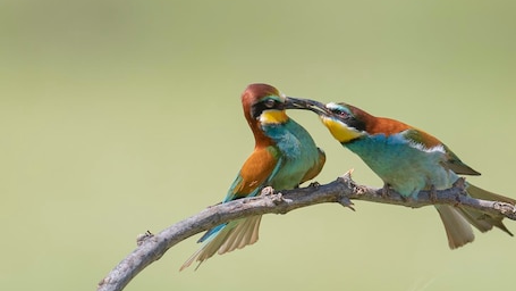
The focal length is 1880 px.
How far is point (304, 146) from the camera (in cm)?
185.9
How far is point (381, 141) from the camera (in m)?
1.81
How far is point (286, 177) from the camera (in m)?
1.88
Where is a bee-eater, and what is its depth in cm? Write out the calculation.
Position in the image: (408, 164)
Edge pixels: (288, 98), (510, 234)
Span in the image = sqrt((510 - 288)^2 + (234 - 98)^2) = 260 px
True span: about 25.0 cm
Distance from the camera = focal length * true span / span in the image = 1880 * 25.0 / 260 = 180.8 cm
